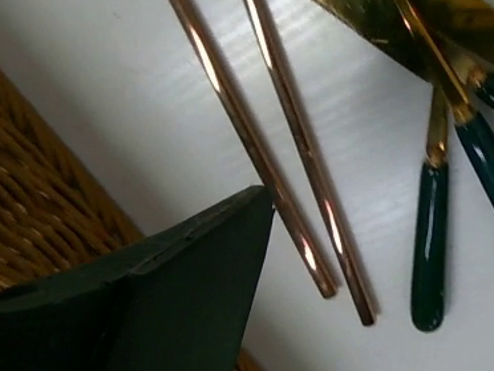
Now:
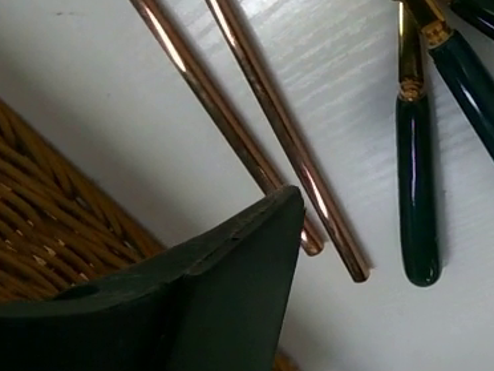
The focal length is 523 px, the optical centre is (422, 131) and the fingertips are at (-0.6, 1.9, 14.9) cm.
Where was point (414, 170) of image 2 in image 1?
[431, 226]
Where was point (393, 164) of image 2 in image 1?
[411, 219]
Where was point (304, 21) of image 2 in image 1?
[351, 95]
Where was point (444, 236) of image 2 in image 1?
[449, 286]
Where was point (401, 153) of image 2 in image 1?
[421, 211]
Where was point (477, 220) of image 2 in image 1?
[480, 273]
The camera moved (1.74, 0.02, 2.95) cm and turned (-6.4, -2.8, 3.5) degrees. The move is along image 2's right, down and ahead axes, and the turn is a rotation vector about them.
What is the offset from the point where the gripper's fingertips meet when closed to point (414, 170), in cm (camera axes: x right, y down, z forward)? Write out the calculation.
Same point in image 1: (431, 226)
Lens distortion: small
Without the rotation = (431, 226) rotated by (6.4, 2.8, -3.5) degrees = (460, 165)
Parallax in x = 460 - 414 = 46 px
Pixels from centre = 460 - 422 = 38 px
Depth = (focal length · move right - pixels from centre · move ahead) / parallax = (523 · 1.74 - 38 · 2.95) / 46 = (910.02 - 112.1) / 46 = 797.92 / 46 = 17.3 cm
Right of the camera = (x - centre x) · depth / focal length = (414 - 422) · 17.3 / 523 = -0.3 cm
Down from the camera = (y - centre y) · depth / focal length = (170 - 131) · 17.3 / 523 = 1.3 cm
From the fingertips = (right, down, depth) - fingertips = (-0.3, 1.3, 17.3) - (-0.6, 1.9, 14.9) = (0.3, -0.6, 2.4) cm
Between the fingers? no
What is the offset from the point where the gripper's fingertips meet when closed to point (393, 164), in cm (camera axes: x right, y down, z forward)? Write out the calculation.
Same point in image 1: (411, 219)
Lens distortion: small
Without the rotation = (411, 219) rotated by (6.4, 2.8, -3.5) degrees = (440, 160)
Parallax in x = 440 - 393 = 47 px
Pixels from centre = 440 - 422 = 18 px
Depth = (focal length · move right - pixels from centre · move ahead) / parallax = (523 · 1.74 - 18 · 2.95) / 47 = (910.02 - 53.1) / 47 = 856.92 / 47 = 18.2 cm
Right of the camera = (x - centre x) · depth / focal length = (393 - 422) · 18.2 / 523 = -1.0 cm
Down from the camera = (y - centre y) · depth / focal length = (164 - 131) · 18.2 / 523 = 1.1 cm
From the fingertips = (right, down, depth) - fingertips = (-1.0, 1.1, 18.2) - (-0.6, 1.9, 14.9) = (-0.4, -0.8, 3.3) cm
Between the fingers? no
